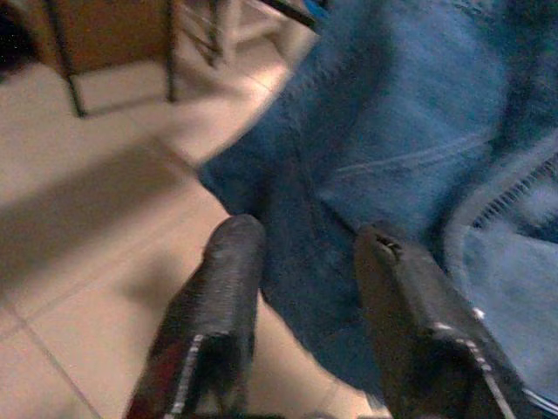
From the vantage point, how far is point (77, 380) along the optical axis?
0.656 m

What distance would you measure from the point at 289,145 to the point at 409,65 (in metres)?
0.111

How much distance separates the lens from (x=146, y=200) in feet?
2.960

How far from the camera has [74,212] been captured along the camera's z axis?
850mm

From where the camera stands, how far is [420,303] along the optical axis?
63 mm

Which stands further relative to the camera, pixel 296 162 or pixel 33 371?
pixel 33 371

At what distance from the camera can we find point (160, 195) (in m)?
0.921

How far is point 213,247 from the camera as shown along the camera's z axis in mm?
78

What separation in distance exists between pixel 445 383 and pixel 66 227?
3.077ft

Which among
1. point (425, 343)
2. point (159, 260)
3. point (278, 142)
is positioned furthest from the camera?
point (159, 260)

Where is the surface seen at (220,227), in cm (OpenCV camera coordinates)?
(-1.6, 0.3, 8.9)

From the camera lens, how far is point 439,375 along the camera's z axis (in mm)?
62

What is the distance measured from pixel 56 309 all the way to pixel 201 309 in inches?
32.52

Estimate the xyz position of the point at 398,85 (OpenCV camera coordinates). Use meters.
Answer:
(0.065, -0.071, 0.192)

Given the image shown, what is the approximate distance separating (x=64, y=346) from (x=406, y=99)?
0.774 m

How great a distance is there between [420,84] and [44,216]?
91.0cm

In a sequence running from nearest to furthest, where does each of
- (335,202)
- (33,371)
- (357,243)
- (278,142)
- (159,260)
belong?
1. (357,243)
2. (335,202)
3. (278,142)
4. (33,371)
5. (159,260)

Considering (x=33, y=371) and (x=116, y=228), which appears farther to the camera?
(x=116, y=228)

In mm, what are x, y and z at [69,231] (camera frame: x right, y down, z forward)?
(-502, 38, 824)

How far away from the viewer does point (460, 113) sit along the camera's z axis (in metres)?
0.188

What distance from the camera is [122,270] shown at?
80.1 centimetres

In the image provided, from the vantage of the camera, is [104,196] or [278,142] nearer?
[278,142]

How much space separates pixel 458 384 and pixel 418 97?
167 millimetres
